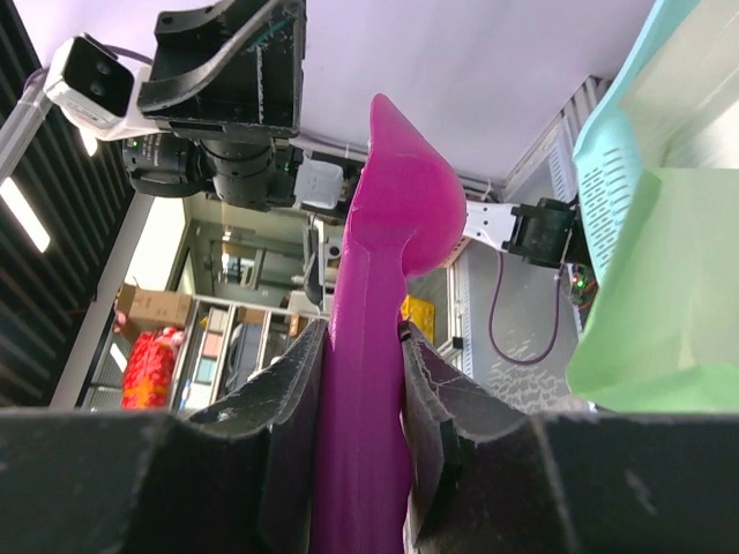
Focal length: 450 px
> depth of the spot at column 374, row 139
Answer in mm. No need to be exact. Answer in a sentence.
The spot at column 374, row 139 sits 181 mm from the camera.
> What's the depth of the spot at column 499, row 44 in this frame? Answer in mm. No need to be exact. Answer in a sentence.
From the lens, the spot at column 499, row 44 is about 704 mm away.
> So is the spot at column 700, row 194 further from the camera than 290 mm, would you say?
No.
